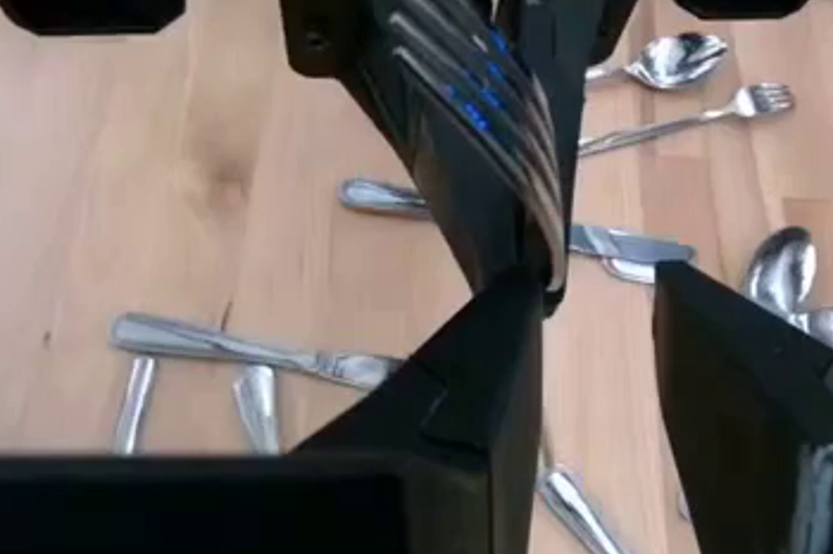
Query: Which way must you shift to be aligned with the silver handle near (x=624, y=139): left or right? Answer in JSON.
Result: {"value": "right"}
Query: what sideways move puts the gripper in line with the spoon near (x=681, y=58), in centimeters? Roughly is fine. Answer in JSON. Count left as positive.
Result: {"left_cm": -10}
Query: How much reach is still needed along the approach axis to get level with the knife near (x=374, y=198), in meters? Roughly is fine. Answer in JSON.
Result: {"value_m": 0.33}
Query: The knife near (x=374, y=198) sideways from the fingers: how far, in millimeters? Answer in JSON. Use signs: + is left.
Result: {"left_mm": 100}
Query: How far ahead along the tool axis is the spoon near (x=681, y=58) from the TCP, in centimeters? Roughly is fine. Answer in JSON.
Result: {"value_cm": 43}
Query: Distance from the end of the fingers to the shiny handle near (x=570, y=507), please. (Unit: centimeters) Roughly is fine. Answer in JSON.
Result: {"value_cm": 33}
